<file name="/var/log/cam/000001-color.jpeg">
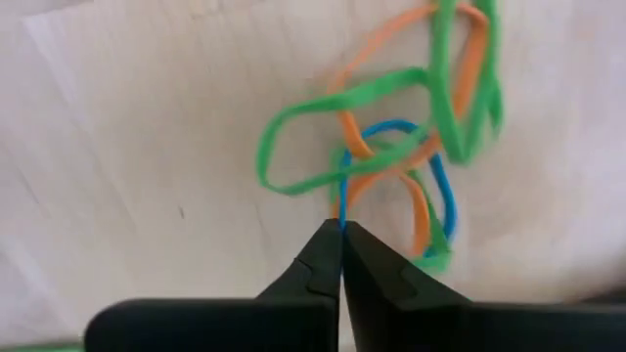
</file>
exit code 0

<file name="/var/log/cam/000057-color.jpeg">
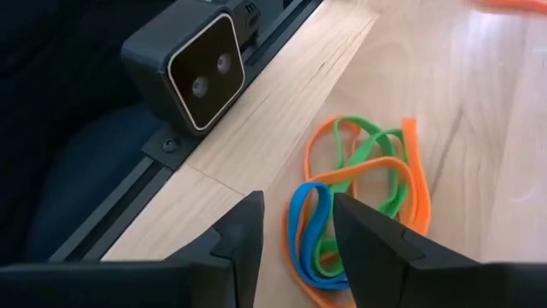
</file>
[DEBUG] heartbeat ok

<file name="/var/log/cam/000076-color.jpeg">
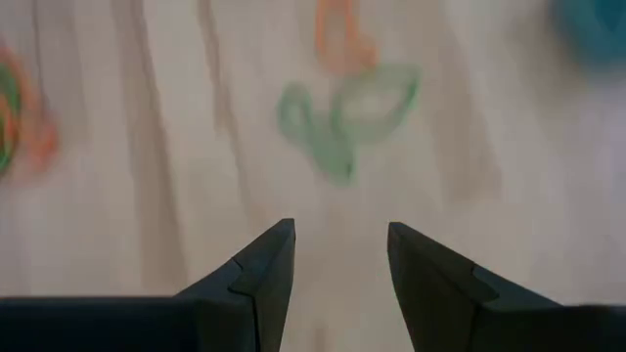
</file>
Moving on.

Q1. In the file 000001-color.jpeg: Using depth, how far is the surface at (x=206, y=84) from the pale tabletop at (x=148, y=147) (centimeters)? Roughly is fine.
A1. 3 cm

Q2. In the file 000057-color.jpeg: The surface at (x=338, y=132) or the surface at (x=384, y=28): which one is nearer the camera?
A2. The surface at (x=338, y=132)

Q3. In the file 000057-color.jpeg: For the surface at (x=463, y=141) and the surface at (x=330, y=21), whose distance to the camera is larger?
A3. The surface at (x=330, y=21)

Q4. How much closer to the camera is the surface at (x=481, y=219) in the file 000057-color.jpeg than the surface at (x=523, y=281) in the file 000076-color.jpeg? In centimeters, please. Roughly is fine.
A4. 11 cm

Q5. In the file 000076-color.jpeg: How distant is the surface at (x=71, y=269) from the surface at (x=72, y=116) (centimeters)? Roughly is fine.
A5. 10 cm

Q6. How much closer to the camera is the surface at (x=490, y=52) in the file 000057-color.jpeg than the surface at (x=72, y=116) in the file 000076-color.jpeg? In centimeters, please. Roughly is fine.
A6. 3 cm

